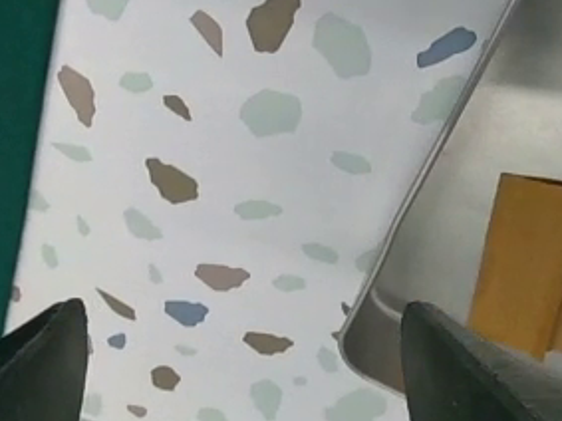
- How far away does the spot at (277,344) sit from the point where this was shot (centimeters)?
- Roughly 27.8 cm
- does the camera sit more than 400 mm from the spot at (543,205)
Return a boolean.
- False
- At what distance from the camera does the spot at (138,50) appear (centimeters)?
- Roughly 23.0 cm
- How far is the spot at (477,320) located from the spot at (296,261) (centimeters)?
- Roughly 5.9 cm
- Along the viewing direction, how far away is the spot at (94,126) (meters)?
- Roughly 0.252 m
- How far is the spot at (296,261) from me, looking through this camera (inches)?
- Roughly 10.0 in
